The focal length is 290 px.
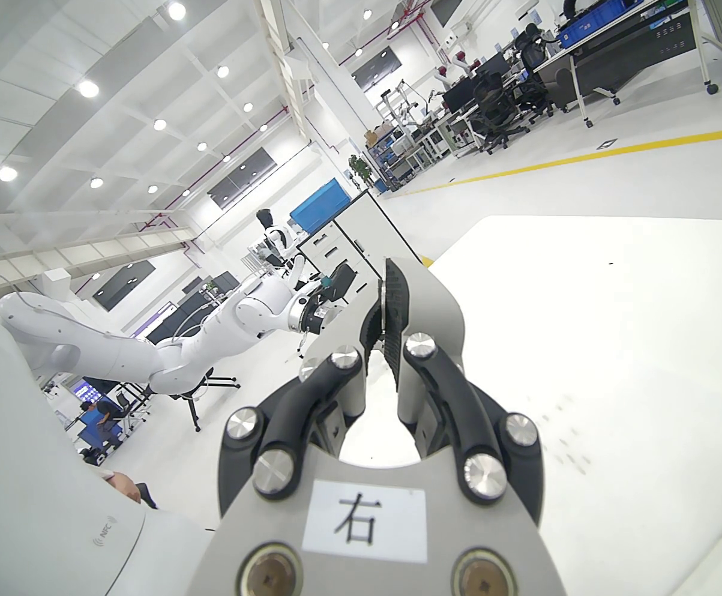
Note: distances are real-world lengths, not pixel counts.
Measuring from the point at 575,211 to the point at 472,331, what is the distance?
199.3cm

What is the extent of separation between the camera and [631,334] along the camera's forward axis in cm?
27.7

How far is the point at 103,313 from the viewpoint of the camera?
602.0 centimetres

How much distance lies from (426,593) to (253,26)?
226.40 inches

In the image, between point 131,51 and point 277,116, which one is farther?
point 277,116

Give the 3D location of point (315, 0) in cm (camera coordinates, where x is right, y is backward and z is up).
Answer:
(-72.2, -409.2, 473.8)

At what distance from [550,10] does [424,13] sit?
3575 mm

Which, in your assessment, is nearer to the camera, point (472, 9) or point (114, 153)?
point (114, 153)

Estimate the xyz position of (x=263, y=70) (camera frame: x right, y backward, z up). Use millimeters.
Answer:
(-1784, -4935, 4181)

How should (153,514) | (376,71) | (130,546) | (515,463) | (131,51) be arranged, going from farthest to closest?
(376,71) → (131,51) → (153,514) → (130,546) → (515,463)

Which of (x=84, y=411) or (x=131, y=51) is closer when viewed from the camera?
(x=131, y=51)

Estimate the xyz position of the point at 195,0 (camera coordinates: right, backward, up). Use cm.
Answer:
(-177.0, -265.7, 316.0)

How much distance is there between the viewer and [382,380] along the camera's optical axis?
21.16 inches

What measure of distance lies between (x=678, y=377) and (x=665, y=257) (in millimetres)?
165

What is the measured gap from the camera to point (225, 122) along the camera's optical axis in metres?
5.505

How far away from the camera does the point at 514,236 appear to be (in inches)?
22.61

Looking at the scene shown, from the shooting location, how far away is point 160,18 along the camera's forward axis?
8.499ft

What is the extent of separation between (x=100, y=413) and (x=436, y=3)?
10673mm

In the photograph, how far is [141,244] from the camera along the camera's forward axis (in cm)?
600.2

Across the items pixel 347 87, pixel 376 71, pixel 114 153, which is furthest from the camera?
pixel 376 71

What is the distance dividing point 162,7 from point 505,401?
4.335m

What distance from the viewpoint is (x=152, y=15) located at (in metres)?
2.499

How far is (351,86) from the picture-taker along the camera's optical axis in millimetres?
4782
